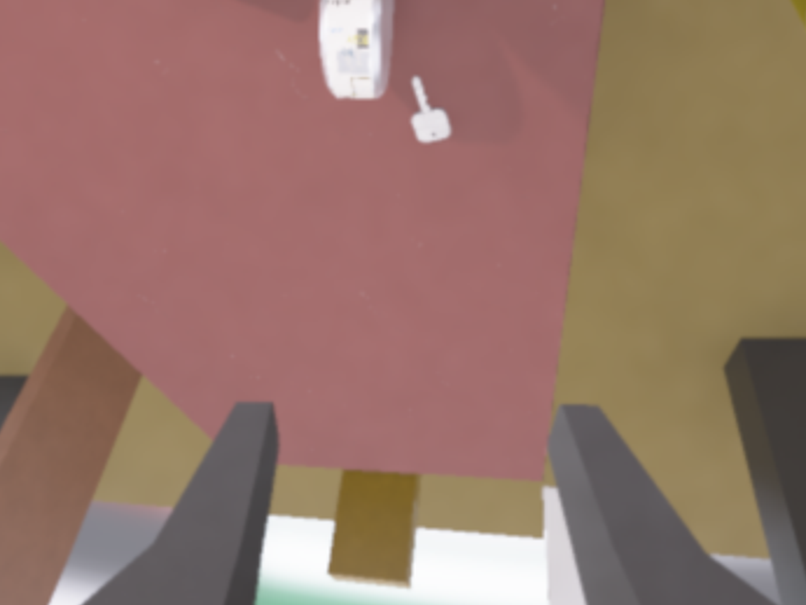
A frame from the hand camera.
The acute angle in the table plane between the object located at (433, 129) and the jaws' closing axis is 70 deg.
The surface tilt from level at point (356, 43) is 17 deg.
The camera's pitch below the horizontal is 36 deg.
